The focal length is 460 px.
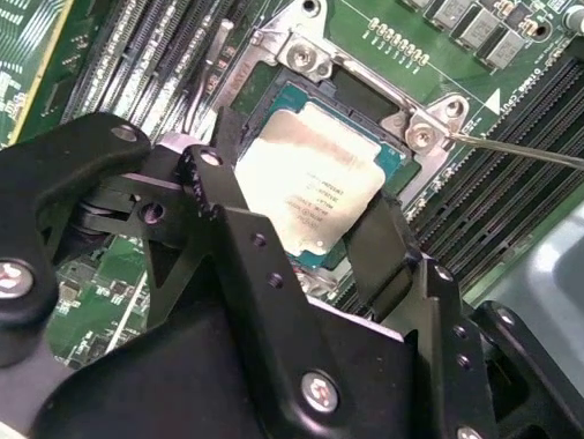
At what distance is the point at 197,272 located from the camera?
9.4 cm

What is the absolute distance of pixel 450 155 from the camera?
156mm

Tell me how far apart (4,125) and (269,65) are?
91 mm

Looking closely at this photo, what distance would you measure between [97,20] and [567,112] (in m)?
0.146

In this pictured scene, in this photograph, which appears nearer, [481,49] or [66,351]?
[481,49]

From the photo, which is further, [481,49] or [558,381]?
[481,49]

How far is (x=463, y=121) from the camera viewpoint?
0.496 ft

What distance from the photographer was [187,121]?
0.481ft

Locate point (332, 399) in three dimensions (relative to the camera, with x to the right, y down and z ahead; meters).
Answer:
(0.006, 0.024, 0.063)

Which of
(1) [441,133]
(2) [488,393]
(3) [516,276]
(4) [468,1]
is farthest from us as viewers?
(3) [516,276]

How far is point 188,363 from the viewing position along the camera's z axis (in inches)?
2.56

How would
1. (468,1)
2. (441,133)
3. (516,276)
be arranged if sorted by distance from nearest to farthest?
(468,1) < (441,133) < (516,276)

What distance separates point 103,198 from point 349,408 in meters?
0.065

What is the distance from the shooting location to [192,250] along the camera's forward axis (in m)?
0.098

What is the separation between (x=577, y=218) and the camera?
6.72 inches

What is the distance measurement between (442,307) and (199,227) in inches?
2.18

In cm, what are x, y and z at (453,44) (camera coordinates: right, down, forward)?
(4.9, -5.4, 13.8)

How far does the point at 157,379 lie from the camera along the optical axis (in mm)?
61

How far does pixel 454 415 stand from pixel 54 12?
5.69 inches

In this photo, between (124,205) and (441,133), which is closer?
(124,205)

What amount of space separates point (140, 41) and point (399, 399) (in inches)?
4.65

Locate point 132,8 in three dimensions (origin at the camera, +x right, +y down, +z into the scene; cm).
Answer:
(-4.7, -6.1, 12.8)

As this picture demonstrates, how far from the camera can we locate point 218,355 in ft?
0.226
